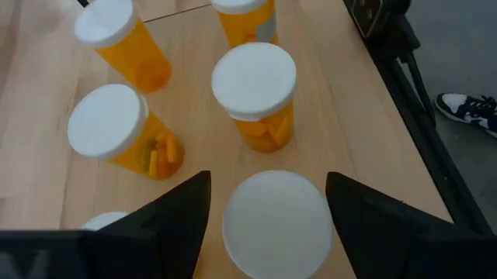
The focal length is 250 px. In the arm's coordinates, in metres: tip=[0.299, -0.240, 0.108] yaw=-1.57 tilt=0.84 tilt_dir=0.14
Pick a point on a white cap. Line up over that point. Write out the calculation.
White cap: at (276, 218)
Spot straight below the gripper: (273, 185)
Gap right in the image ≈ 0.002 m
Gap up in the image ≈ -0.016 m
Image right, in the arm's axes = (cos(yaw), sin(yaw)) = (cos(-1.57), sin(-1.57)) = (0.001, -1.000)
Image up, in the arm's axes = (-sin(yaw), cos(yaw)) = (1.000, 0.001)
Move = gap right * image right + gap up * image up = 0.002 * (0.001, -1.000) + (-0.016) * (1.000, 0.001) = (-0.016, -0.002) m
Target = tip + move = (0.299, -0.240) + (-0.016, -0.002) = (0.283, -0.242) m
Length of the move = sqrt((-0.016)^2 + (-0.002)^2) = 0.016 m
Lined up before moving (within 0.02 m)? 0.016 < 0.02, so yes
